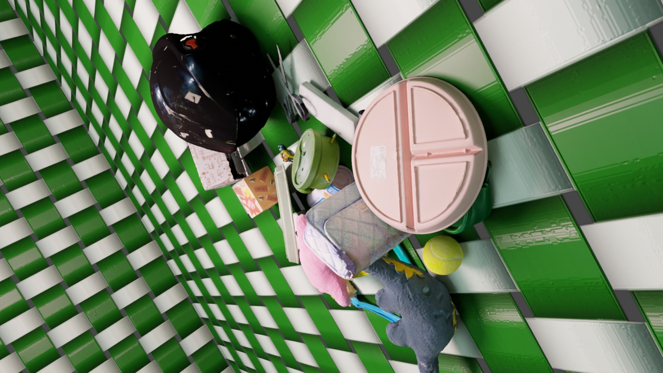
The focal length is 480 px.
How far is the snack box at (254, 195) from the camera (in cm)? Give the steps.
Edges: (237, 197), (273, 175)
True span across the view ≈ 10.9 cm
Span in the image = sqrt((273 - 237)^2 + (197 - 175)^2) = 42 px
Depth = focal length * true span / span in the image = 480 * 10.9 / 42 = 124.6 cm
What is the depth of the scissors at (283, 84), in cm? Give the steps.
Edges: (275, 45), (309, 119)
True span across the view ≈ 15.9 cm
Span in the image = sqrt((309 - 275)^2 + (119 - 45)^2) = 81 px
Depth = focal length * true span / span in the image = 480 * 15.9 / 81 = 94.2 cm
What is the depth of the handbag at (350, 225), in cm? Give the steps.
Edges: (305, 214), (408, 235)
True span across the view ≈ 17.7 cm
Span in the image = sqrt((408 - 305)^2 + (235 - 214)^2) = 105 px
Depth = focal length * true span / span in the image = 480 * 17.7 / 105 = 80.9 cm
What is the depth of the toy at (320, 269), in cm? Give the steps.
Edges: (295, 220), (348, 306)
True span across the view ≈ 20.8 cm
Span in the image = sqrt((348 - 295)^2 + (306 - 220)^2) = 101 px
Depth = focal length * true span / span in the image = 480 * 20.8 / 101 = 98.9 cm
